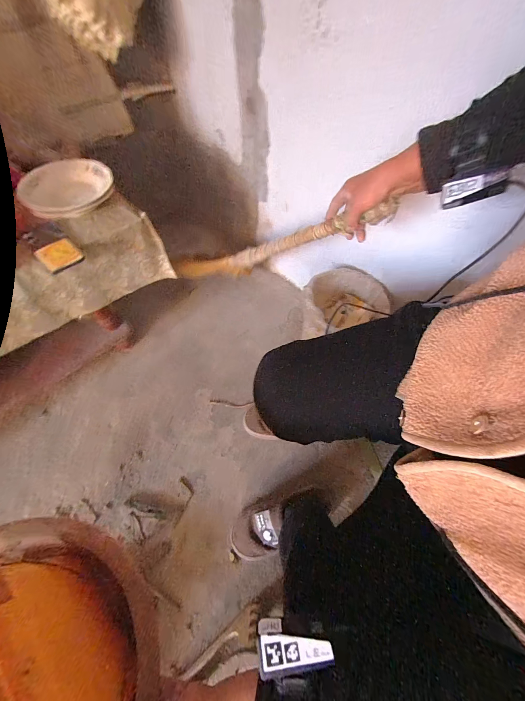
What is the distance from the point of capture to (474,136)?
1.059ft

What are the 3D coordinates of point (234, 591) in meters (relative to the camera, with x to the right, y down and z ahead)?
(-0.068, 0.589, 0.646)

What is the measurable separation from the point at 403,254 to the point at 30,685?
0.922 m

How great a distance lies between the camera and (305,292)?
2.558 feet

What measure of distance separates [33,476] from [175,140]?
1.379 m

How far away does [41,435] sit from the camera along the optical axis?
34.21 inches

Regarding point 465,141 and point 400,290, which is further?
point 400,290

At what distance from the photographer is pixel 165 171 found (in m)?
1.194

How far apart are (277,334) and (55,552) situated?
0.843 meters

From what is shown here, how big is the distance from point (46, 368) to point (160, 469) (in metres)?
0.505

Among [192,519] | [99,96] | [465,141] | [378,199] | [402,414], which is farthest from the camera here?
[99,96]

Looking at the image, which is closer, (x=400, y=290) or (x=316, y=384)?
(x=316, y=384)

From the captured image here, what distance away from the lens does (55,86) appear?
0.897 metres

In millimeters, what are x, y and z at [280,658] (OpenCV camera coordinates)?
(16, 270, 231)

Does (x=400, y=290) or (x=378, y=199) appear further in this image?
(x=400, y=290)

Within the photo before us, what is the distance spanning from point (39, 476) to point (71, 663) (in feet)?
2.435

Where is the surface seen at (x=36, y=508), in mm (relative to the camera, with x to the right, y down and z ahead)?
(-647, 452, 754)

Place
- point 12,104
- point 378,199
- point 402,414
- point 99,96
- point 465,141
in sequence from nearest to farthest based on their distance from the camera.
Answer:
1. point 402,414
2. point 465,141
3. point 378,199
4. point 12,104
5. point 99,96

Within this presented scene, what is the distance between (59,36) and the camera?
2.766 feet

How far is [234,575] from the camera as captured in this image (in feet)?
2.173

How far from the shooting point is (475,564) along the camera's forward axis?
0.210 metres

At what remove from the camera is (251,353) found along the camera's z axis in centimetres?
99.9

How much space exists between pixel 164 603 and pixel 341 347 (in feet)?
2.444
